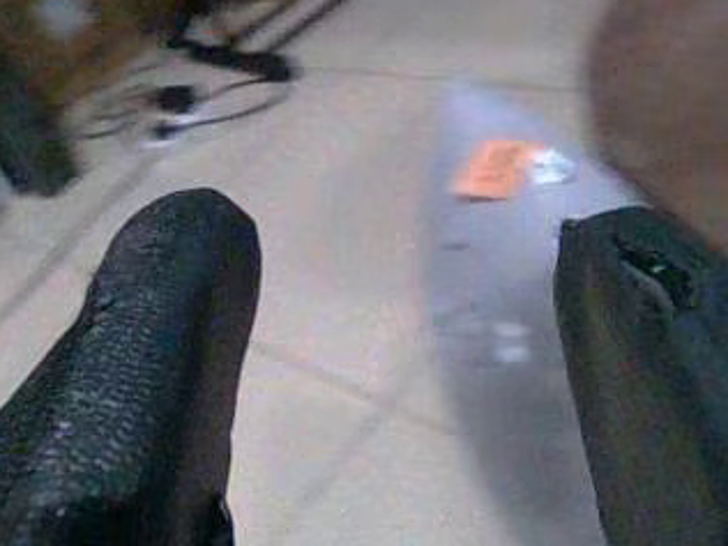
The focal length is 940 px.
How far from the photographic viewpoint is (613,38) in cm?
68.2

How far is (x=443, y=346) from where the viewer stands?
64.8cm

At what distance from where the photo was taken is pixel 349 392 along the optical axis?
3.505 feet

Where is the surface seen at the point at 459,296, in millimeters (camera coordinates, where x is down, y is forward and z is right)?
(13, 601, 61)

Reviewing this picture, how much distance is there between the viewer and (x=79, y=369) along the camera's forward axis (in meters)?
0.065

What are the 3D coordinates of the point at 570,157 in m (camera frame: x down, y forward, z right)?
(-0.072, 0.577, 0.127)

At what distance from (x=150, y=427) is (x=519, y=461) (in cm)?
58.4

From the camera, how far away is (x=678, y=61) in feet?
1.978

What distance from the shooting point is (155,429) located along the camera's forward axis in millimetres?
65

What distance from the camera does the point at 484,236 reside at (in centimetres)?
57.2

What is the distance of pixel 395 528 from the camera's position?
0.921 m

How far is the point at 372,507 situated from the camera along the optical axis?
94.7 cm

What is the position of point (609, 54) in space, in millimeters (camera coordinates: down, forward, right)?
(-159, 673, 178)
